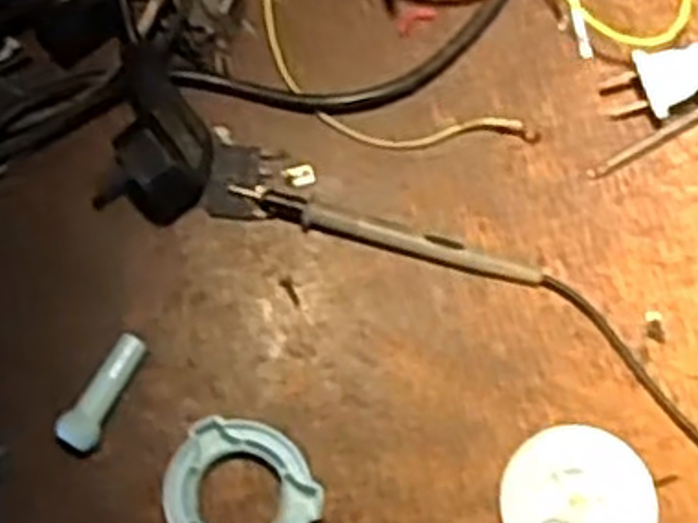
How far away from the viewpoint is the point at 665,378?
0.44m

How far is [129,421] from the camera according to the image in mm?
419

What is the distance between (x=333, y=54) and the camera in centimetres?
45.6

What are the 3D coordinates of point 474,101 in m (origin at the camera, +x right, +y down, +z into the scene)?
(0.051, -0.065, 0.457)

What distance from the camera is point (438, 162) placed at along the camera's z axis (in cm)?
45.1

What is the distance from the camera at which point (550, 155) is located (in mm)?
455

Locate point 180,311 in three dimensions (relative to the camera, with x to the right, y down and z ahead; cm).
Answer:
(-6.6, 1.9, 43.3)

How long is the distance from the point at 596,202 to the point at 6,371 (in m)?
0.24

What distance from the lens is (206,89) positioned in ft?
1.48

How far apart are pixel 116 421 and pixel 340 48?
0.573 ft

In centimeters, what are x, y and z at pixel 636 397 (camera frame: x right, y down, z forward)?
(10.9, 5.2, 43.6)

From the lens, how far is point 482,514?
42.3cm

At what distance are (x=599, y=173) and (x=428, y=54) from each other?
8.4 centimetres

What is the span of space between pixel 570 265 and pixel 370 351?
8.6 centimetres

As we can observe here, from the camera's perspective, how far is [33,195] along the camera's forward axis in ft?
1.44

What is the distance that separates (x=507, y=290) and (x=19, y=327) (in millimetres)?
191

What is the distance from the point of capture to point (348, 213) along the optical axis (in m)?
0.44

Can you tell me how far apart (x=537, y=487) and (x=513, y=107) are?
15.1 centimetres
